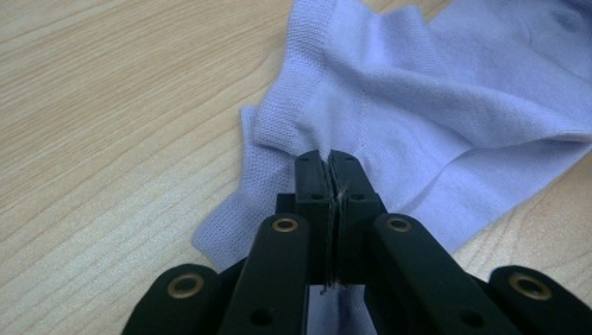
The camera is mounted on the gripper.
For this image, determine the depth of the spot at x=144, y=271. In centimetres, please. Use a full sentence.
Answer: The depth of the spot at x=144, y=271 is 10.6 cm.
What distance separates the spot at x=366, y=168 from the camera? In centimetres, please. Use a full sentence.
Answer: The camera's distance to the spot at x=366, y=168 comes out to 10.2 cm.
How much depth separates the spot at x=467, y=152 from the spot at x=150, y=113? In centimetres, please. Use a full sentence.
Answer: Along the optical axis, the spot at x=150, y=113 is offset behind the spot at x=467, y=152 by 2.6 cm.
